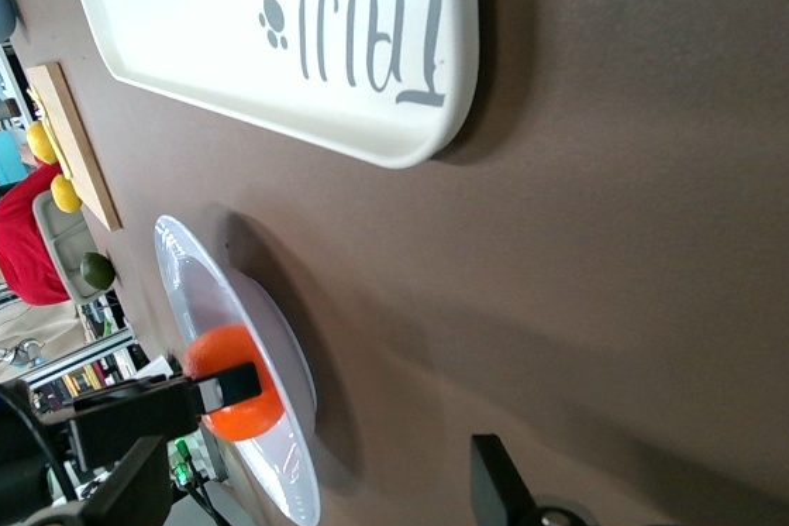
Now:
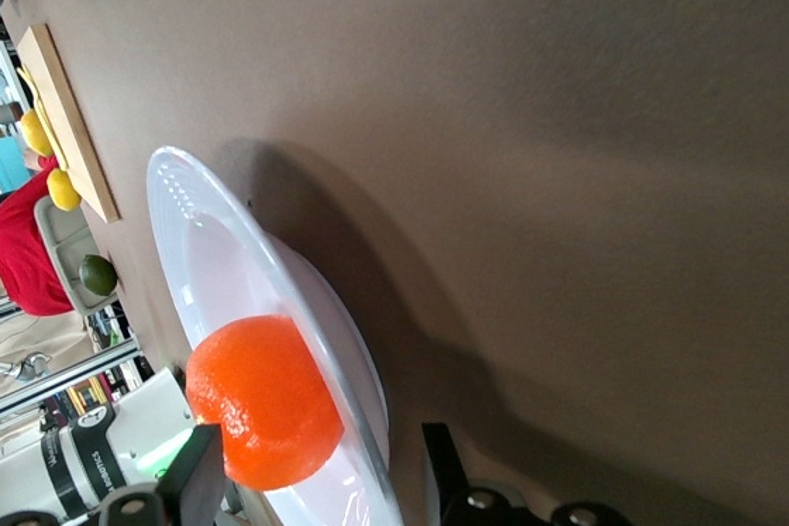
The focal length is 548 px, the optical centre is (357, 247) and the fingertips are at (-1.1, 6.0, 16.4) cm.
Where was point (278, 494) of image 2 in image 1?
[244, 443]
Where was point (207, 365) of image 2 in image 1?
[197, 358]
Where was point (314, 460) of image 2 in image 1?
[266, 418]
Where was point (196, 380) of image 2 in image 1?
[189, 367]
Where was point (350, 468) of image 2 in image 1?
[290, 428]
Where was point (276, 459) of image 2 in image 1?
[243, 420]
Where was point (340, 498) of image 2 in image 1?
[286, 447]
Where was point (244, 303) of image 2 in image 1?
[223, 313]
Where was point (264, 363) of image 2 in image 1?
[236, 358]
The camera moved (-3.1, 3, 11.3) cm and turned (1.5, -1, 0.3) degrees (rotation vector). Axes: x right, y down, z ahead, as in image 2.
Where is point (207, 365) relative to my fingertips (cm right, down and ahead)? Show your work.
In image 1: (197, 358)
Lens distortion: small
Without the rotation = (197, 358) rotated by (-1.5, 1, -0.3) degrees = (207, 373)
Shift in y = 373 - 365 = 8 px, too small to triangulate
Estimated depth ≈ 20.4 cm
Right of the camera = (x - centre x) * depth / focal length = (207 - 357) * 20.4 / 548 = -5.6 cm
Down from the camera = (y - centre y) * depth / focal length = (365 - 247) * 20.4 / 548 = 4.4 cm
Offset = (right, down, depth) - fingertips = (-5.6, 4.4, 20.4) - (-1.1, 6.0, 16.4) = (-4.5, -1.6, 4.0) cm
Is that point where the fingertips would close? no
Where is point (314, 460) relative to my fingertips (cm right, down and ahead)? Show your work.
In image 1: (266, 418)
Lens distortion: small
Without the rotation = (266, 418) rotated by (-1.5, 1, -0.3) degrees = (276, 434)
Shift in x = 276 - 314 = -38 px
Pixels from centre = 276 - 357 = -81 px
Depth = (focal length * move right - pixels from centre * move ahead) / shift = (548 * (-3.1) - (-81) * 11.3) / (-38) = (-1698.8 - (-915.3)) / (-38) = -783.5 / (-38) = 20.6 cm
Right of the camera = (x - centre x) * depth / focal length = (314 - 357) * 20.6 / 548 = -1.6 cm
Down from the camera = (y - centre y) * depth / focal length = (460 - 247) * 20.6 / 548 = 8.0 cm
Offset = (right, down, depth) - fingertips = (-1.6, 8.0, 20.6) - (-1.1, 6.0, 16.4) = (-0.5, 2.0, 4.2) cm
Is that point where the fingertips would close? no
